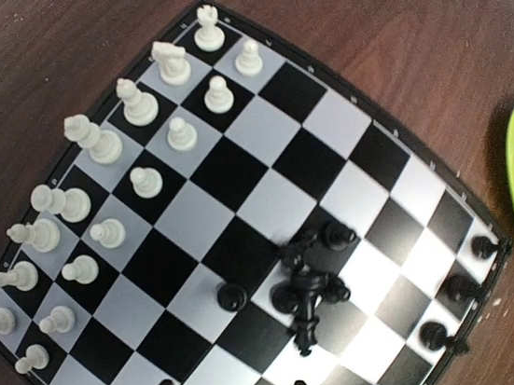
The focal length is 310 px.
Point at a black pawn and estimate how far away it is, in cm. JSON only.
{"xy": [232, 298], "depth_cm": 15.8}
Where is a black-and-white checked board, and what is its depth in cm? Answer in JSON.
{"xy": [302, 154], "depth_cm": 16.7}
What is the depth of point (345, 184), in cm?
16.6
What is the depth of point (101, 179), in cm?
16.6
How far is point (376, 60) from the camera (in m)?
0.186
